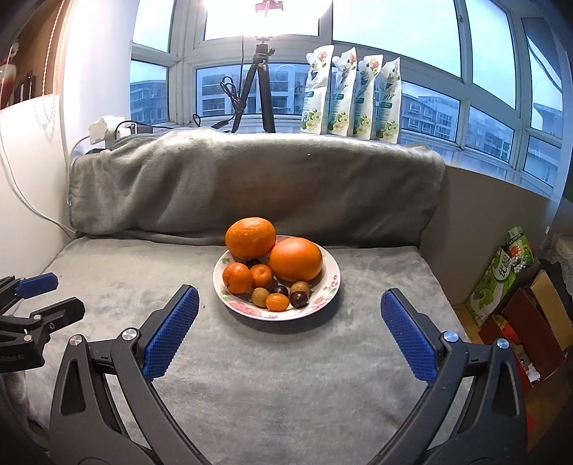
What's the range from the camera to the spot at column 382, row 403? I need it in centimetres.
15.6 centimeters

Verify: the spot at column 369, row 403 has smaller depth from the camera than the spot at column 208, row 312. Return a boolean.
true

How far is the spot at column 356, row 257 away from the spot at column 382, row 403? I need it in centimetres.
25.8 centimeters

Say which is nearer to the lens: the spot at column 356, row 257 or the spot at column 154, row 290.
the spot at column 154, row 290

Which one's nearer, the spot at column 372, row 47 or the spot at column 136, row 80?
the spot at column 136, row 80

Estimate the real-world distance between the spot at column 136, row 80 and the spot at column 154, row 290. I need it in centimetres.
88.6 centimeters

